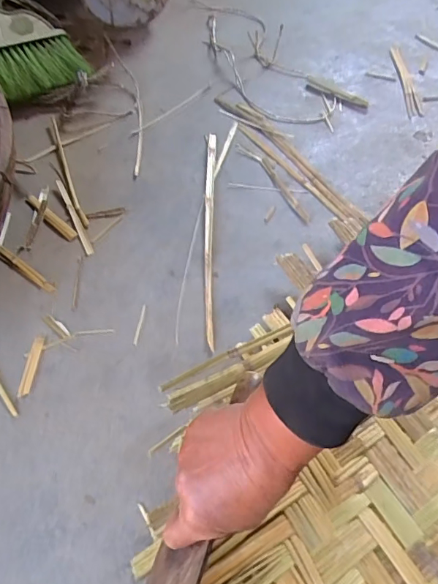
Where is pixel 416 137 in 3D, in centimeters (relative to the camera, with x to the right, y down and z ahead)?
(33.2, -25.8, 76.3)

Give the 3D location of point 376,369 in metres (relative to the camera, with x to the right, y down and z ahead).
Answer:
(0.090, 0.044, 0.261)

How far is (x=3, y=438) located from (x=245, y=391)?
0.268 meters

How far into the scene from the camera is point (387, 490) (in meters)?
0.435

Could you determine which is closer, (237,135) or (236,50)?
(237,135)

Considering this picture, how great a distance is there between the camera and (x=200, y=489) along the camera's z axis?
1.053ft

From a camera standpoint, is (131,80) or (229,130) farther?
(131,80)

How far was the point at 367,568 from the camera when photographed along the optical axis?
0.397 meters

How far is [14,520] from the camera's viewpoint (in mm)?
430

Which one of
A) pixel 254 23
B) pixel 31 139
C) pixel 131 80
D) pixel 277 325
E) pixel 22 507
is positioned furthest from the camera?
pixel 254 23

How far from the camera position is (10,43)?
0.819 metres

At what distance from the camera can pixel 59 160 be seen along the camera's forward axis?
742 millimetres

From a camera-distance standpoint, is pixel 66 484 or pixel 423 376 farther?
pixel 66 484

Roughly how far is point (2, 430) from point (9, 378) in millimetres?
59

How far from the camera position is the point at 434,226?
0.761 feet

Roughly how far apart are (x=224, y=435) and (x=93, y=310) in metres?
0.306

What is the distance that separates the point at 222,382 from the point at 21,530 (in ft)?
0.743

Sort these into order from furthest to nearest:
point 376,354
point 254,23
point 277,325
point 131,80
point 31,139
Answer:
point 254,23
point 131,80
point 31,139
point 277,325
point 376,354

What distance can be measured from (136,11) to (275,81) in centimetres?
37.0

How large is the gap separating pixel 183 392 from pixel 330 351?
0.786ft

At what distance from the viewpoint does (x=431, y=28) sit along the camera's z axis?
987 millimetres

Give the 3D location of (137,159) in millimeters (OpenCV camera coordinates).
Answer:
(-132, -214, 743)

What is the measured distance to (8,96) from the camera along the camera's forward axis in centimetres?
80.1
